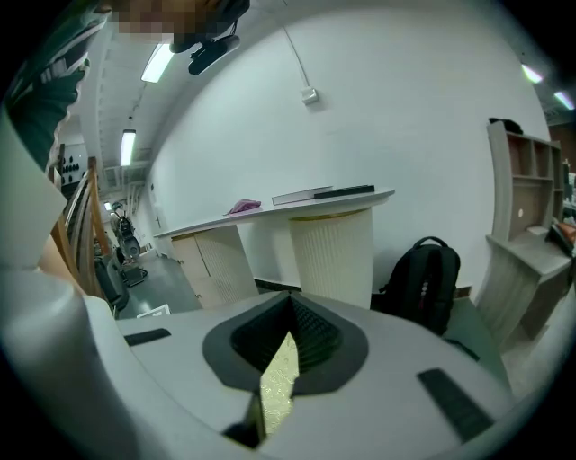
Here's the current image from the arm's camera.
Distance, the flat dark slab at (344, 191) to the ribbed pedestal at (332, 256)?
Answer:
approximately 17.0cm
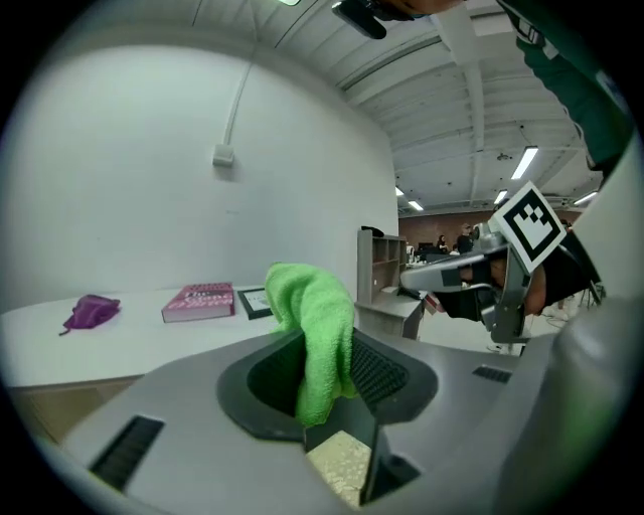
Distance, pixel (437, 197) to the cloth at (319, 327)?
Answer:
approximately 576.3cm
